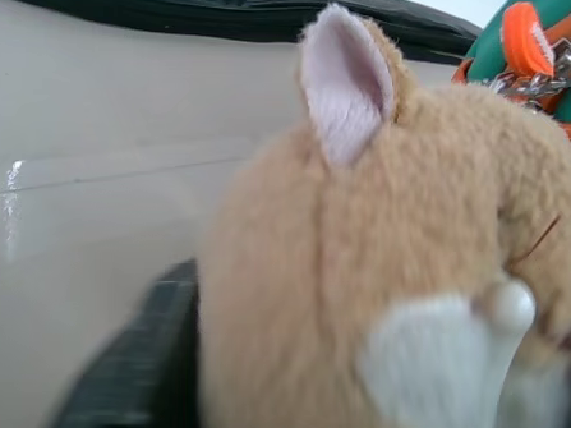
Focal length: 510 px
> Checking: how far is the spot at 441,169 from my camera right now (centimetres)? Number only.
6.4
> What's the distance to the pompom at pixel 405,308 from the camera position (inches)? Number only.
2.3
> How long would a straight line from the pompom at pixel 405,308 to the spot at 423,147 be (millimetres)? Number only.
22
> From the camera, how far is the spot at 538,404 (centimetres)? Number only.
6.2
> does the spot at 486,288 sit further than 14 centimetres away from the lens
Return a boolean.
False
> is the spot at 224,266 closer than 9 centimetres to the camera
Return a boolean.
True
